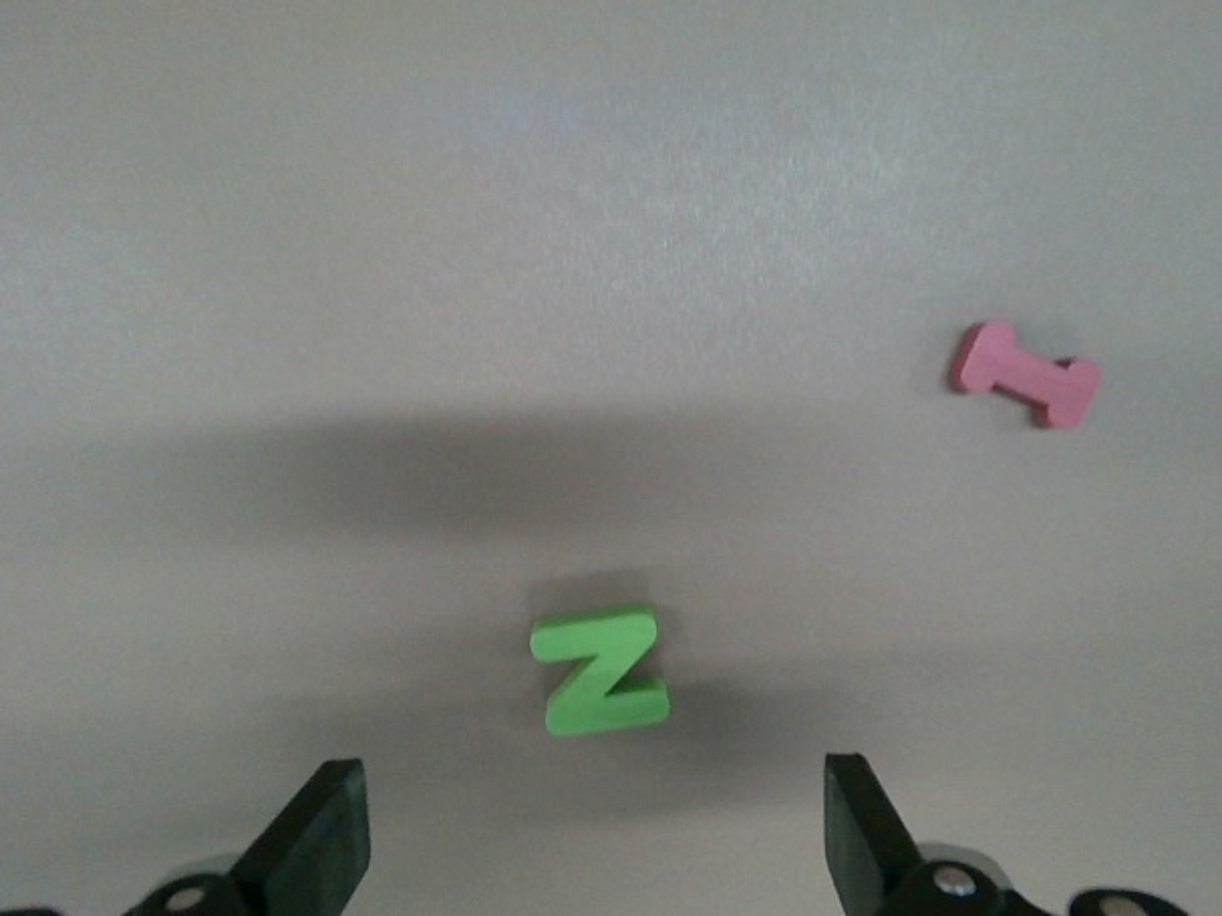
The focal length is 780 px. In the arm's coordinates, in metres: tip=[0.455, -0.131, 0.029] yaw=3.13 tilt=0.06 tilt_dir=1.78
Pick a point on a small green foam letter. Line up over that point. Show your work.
Small green foam letter: at (596, 699)
Going straight down, the gripper lands at: (602, 706)
Gap right in the image ≈ -0.001 m
Gap up in the image ≈ 0.002 m
Image right, in the arm's axes = (cos(yaw), sin(yaw)) = (cos(3.13), sin(3.13)) = (-1.000, 0.012)
Image up, in the arm's axes = (-sin(yaw), cos(yaw)) = (-0.012, -1.000)
Move = gap right · image right + gap up · image up = -0.001 · (-1.000, 0.012) + 0.002 · (-0.012, -1.000) = (0.001, -0.002) m
Target = tip + move = (0.455, -0.131) + (0.001, -0.002) = (0.456, -0.133) m
Length of the move = √(0.001² + (-0.002)²) = 0.002 m
Lined up to begin with (within 0.02 m)? 0.002 < 0.02, so yes
